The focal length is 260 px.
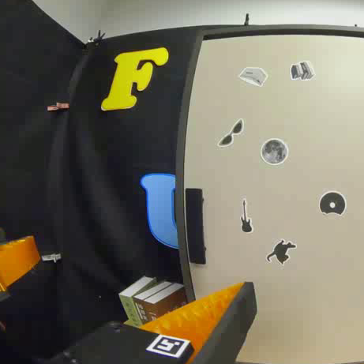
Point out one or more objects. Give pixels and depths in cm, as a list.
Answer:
- cabinet door [286, 194]: 37.6 cm

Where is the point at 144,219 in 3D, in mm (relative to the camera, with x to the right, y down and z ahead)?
(-153, 154, 963)

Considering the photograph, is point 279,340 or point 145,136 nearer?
point 279,340

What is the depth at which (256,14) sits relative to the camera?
101.7 centimetres

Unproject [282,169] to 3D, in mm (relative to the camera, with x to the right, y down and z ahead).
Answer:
(159, -23, 380)

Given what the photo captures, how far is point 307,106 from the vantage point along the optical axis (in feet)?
1.19

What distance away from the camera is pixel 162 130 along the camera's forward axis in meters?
0.95

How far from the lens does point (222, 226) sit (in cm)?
42.0

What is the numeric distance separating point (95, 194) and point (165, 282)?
0.49 metres

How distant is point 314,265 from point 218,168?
0.802 feet

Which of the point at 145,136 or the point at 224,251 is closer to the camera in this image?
the point at 224,251

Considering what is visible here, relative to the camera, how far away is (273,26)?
1.316 feet

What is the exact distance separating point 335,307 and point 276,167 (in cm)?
30.0

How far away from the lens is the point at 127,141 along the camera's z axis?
1.00 metres

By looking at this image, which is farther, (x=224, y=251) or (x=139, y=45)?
(x=139, y=45)

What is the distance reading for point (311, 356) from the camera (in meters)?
0.35

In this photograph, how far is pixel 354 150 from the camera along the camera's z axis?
1.064 feet

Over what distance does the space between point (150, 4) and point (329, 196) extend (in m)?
1.46
